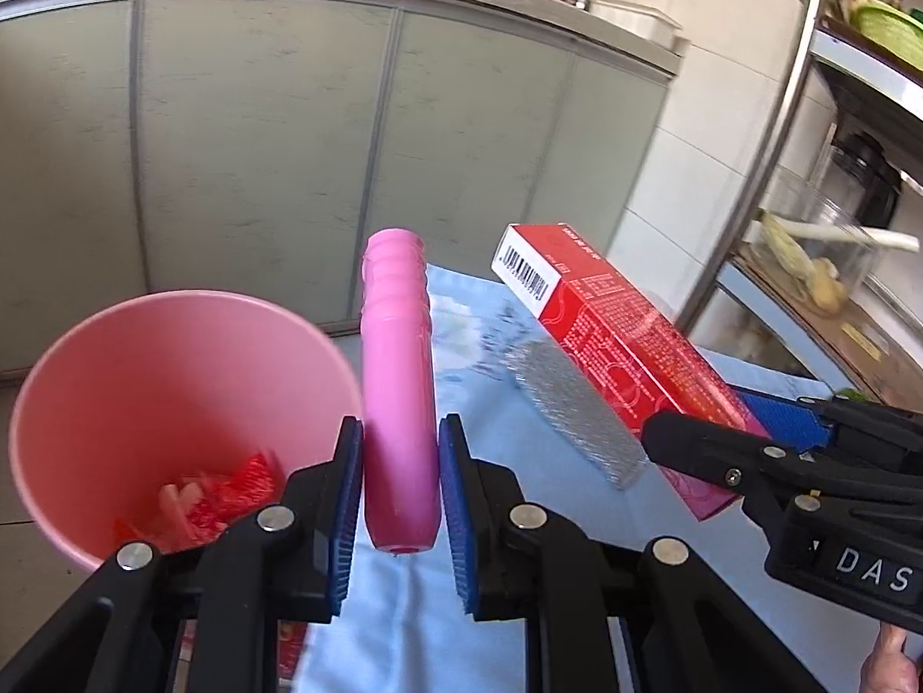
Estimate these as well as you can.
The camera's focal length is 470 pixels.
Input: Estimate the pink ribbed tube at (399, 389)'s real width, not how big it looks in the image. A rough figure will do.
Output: approx. 0.02 metres
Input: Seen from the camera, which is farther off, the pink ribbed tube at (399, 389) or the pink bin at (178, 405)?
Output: the pink bin
